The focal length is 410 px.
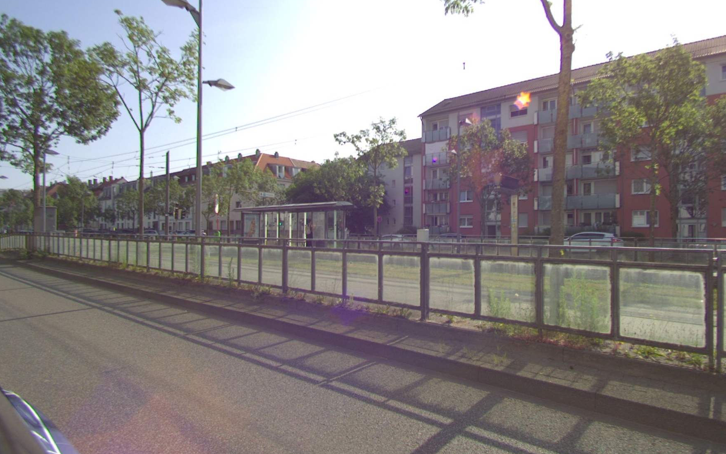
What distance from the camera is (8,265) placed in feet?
60.6

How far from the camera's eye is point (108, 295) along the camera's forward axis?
9.35m

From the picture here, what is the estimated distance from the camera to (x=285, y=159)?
75.2 m

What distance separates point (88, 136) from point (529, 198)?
34.6 metres

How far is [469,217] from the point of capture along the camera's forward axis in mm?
43164

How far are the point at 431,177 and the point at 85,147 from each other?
34296mm

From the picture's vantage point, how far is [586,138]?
3543 cm

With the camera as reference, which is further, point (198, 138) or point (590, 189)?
point (590, 189)

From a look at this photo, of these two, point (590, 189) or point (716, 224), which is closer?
point (716, 224)

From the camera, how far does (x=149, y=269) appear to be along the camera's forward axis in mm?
10680

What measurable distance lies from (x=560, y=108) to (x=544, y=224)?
37.5m

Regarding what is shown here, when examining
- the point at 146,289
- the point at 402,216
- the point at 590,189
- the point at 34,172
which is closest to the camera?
the point at 146,289

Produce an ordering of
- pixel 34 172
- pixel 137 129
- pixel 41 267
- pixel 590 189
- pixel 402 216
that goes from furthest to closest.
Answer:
1. pixel 402 216
2. pixel 590 189
3. pixel 34 172
4. pixel 41 267
5. pixel 137 129

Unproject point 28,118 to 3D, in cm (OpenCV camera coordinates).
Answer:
(-1584, -500, 1981)

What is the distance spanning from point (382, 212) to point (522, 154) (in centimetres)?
2661

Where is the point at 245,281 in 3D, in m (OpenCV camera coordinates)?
(-2.21, 0.99, 7.88)

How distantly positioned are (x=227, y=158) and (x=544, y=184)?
57.8 m

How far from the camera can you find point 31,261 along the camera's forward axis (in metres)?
17.0

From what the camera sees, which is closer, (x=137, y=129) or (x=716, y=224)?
(x=137, y=129)

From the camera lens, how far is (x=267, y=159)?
7114 cm

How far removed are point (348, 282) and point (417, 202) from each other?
46.0 meters

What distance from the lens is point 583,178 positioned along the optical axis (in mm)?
36095

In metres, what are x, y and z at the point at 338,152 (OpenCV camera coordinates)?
(-2.28, -6.77, 38.78)
